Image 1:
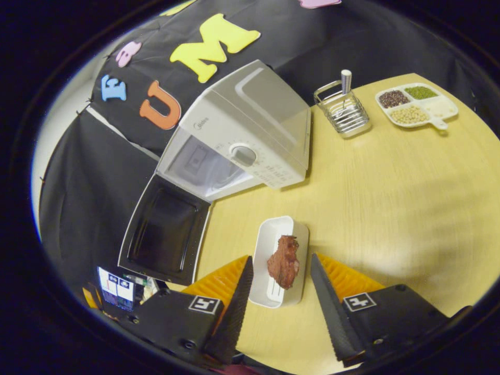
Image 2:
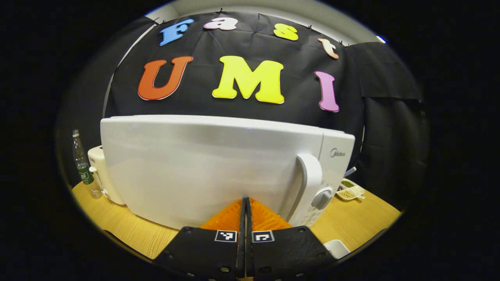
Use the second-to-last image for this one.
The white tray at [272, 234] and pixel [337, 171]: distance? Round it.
The real-world distance between the white tray at [272, 234] and pixel [337, 171] is approximately 0.17 m.
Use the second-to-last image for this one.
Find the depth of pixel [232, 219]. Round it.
Along the camera's viewing axis, pixel [232, 219] is 0.45 m out.
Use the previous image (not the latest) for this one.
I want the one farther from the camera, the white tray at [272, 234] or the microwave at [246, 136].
Out of the white tray at [272, 234] and the microwave at [246, 136], the one further from the camera is the white tray.
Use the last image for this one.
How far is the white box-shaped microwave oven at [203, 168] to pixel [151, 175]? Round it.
The straight-line distance between the white box-shaped microwave oven at [203, 168] and pixel [151, 175] is 0.07 m.
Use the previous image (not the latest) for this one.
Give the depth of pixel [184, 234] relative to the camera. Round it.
Measured from the camera, pixel [184, 234] is 0.49 m away.
